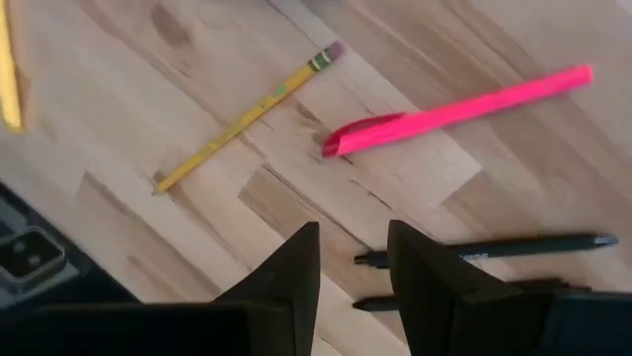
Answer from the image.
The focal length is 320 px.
**Question:** Find the distance between the pink pen at (459, 111) and the camera. I need it in cm.
**Answer:** 16.7 cm.

**Question:** depth of the spot at (80, 208)
I need it in cm.
**Answer:** 30.1 cm.

**Question:** distance from camera to the spot at (579, 72)? I need it in cm.
**Answer:** 14.8 cm.

**Question:** Find the depth of the spot at (437, 191). I need it in cm.
**Answer:** 19.1 cm.

**Question:** From this vantage point, how far off is the spot at (349, 20)? I need it in cm.
**Answer:** 17.3 cm.

**Question:** Find the distance between the spot at (40, 112) and the pink pen at (459, 111). I need it in cm.
**Answer:** 33.2 cm.

